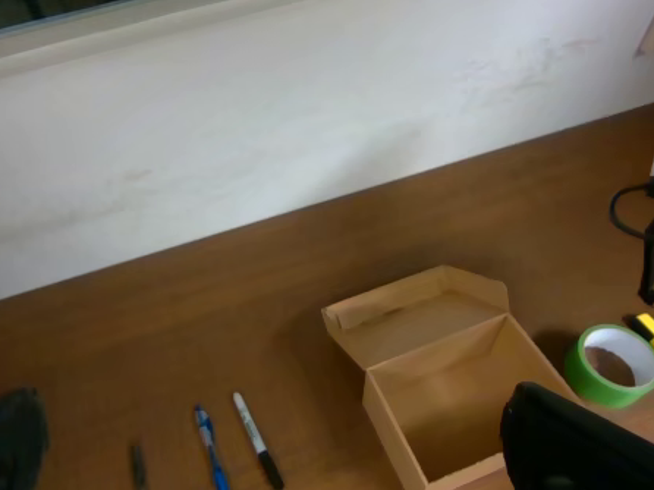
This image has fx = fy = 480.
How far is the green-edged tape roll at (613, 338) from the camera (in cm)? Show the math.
True size ≈ 10.3 cm
Opposite edges: (588, 399), (637, 336)
Size in the image = √((637 − 588)² + (399 − 336)²) = 80 px
Depth = focal length × true size / size in the image = 480 × 10.3 / 80 = 61.8 cm
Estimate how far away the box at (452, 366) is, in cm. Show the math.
True size ≈ 27.0 cm
Opposite edges: (410, 277), (500, 466)
Size in the image = √((500 − 410)² + (466 − 277)²) = 209 px
Depth = focal length × true size / size in the image = 480 × 27.0 / 209 = 62.0 cm
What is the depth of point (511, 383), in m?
0.605
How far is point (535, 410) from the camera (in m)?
0.085
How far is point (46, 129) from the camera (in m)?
0.605
